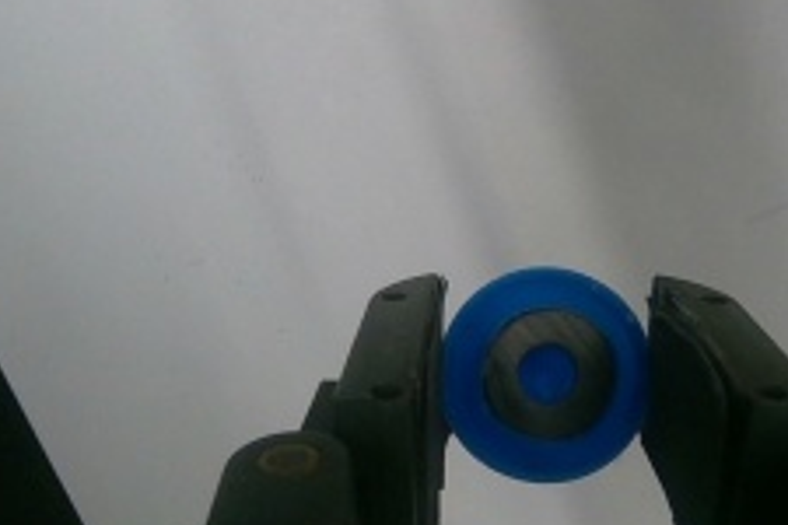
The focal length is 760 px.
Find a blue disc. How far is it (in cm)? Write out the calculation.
Location: (576, 362)
Endpoints: (546, 267), (546, 481)
Span in the image = 481 − 267 = 214 px
Actual span ≈ 2.5 cm
Distance = focal length × actual span / span in the image = 760 × 2.5 / 214 = 8.9 cm
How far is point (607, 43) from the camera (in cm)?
21.4
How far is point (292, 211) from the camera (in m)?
0.210
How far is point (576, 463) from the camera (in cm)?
9.1
